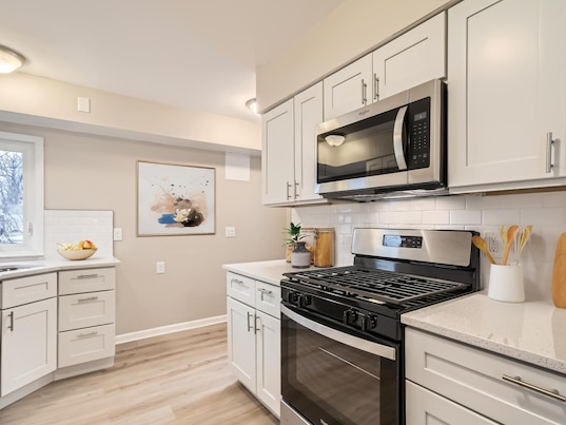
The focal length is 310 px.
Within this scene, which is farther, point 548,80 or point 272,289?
point 272,289

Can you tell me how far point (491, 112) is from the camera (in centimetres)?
114

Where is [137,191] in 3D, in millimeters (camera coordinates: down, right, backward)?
(-226, -1545, -3334)

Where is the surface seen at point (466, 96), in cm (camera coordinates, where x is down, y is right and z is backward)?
(-47, 75, -121)

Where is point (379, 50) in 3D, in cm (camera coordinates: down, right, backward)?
(-84, 50, -155)

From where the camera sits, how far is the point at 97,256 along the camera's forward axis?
303cm

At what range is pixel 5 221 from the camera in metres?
2.80

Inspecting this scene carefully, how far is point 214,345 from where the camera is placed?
3098 mm

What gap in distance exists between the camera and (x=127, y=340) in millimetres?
3224

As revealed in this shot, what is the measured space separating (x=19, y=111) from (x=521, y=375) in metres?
3.46

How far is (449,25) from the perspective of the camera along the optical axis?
49.6 inches

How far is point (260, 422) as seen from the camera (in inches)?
75.0

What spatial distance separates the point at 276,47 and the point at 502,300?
2060 millimetres

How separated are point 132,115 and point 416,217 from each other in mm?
2739

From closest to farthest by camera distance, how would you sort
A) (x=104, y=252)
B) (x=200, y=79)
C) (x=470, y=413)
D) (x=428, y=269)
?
(x=470, y=413) < (x=428, y=269) < (x=200, y=79) < (x=104, y=252)

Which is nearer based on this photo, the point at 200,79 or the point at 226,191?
the point at 200,79

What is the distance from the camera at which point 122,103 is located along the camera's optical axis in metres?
2.96

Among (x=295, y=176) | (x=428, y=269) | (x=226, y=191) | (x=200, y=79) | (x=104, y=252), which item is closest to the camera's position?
(x=428, y=269)

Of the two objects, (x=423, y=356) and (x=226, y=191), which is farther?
(x=226, y=191)

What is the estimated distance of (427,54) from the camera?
134 centimetres

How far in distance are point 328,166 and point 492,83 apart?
873mm

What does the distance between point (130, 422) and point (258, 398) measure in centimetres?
80

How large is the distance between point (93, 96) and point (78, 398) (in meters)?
2.45
